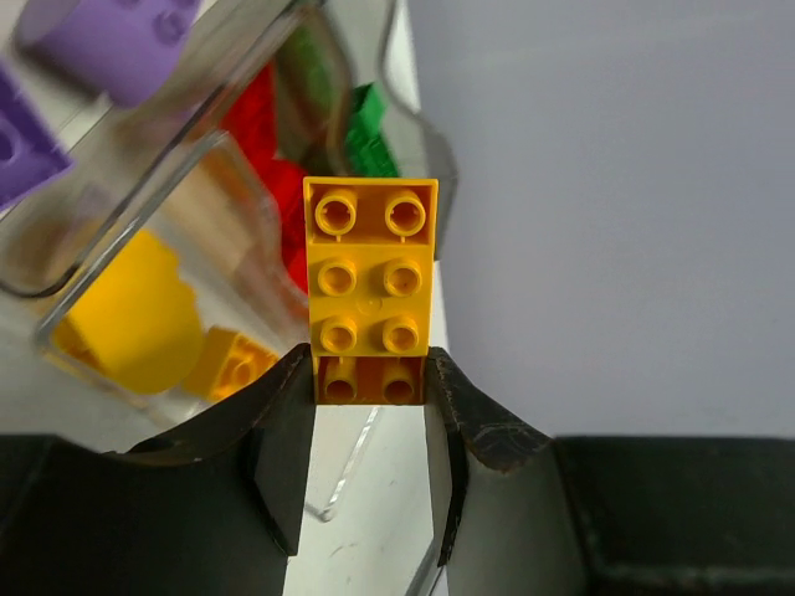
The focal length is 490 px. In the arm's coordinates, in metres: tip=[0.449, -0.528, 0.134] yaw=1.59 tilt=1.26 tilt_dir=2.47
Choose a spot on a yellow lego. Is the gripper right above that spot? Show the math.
Yellow lego: at (370, 226)
Going straight down, the gripper lands at: (194, 340)
Offset right in the image ≈ -0.017 m (as if seen from straight overhead; perspective puts the point's pixel right of the landing spot)
Offset up in the image ≈ 0.037 m
Image right, in the arm's axes = (cos(yaw), sin(yaw)) = (cos(1.59), sin(1.59)) = (-0.019, 1.000)
Image up, in the arm's axes = (-sin(yaw), cos(yaw)) = (-1.000, -0.019)
Move = offset right * image right + offset up * image up = -0.017 * (-0.019, 1.000) + 0.037 * (-1.000, -0.019) = (-0.037, -0.018) m
Goal = tip + move = (0.449, -0.528) + (-0.037, -0.018) = (0.412, -0.546) m
Distance to move = sqrt((-0.037)^2 + (-0.018)^2) = 0.041 m
Lined up (within 0.02 m)? 0.041 >= 0.02, so no
